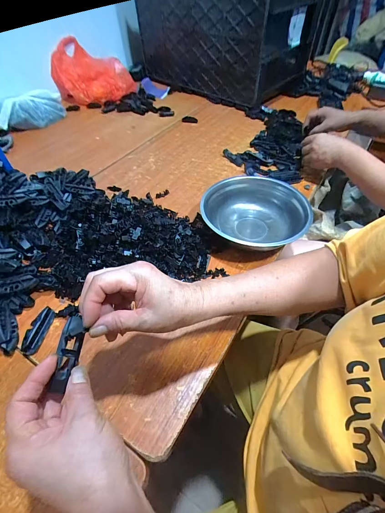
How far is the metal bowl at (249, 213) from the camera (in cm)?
52.3
